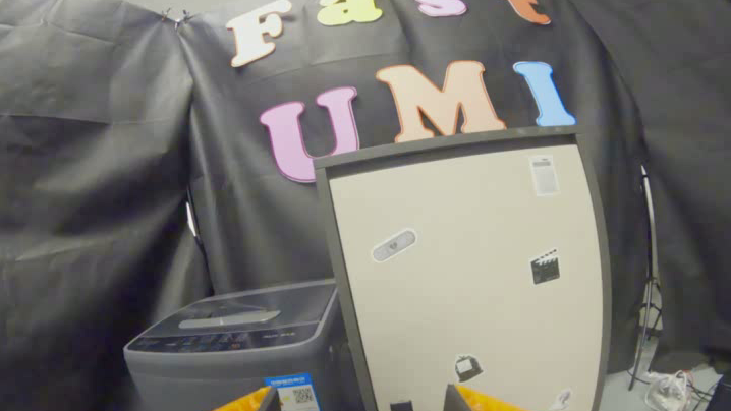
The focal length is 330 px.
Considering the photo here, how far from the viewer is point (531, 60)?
730 mm

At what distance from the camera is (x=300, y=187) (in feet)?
2.036

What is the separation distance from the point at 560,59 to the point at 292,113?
76.0 centimetres

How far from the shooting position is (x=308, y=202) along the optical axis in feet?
2.020

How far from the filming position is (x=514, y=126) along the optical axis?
0.684 meters

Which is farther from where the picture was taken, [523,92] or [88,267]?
[523,92]

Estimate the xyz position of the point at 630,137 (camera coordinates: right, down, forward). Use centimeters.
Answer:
(78.0, -27.9, 75.0)

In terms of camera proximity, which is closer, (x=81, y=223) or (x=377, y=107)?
(x=81, y=223)

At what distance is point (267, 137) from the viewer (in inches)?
25.03

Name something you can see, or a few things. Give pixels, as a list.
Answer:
- tall beige cabinet [470, 309]
- grey washing machine [235, 368]

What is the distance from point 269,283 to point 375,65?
0.551 m

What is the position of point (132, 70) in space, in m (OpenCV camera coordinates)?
(-0.502, -0.374, 0.549)

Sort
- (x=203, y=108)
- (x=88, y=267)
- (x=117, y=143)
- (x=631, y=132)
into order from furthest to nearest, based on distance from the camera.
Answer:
(x=631, y=132) → (x=203, y=108) → (x=117, y=143) → (x=88, y=267)

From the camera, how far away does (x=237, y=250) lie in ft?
1.918

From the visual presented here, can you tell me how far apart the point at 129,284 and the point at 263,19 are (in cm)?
71.4

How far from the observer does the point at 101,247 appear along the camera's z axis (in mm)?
457

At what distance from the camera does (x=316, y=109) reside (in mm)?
644

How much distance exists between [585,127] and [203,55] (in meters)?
0.946
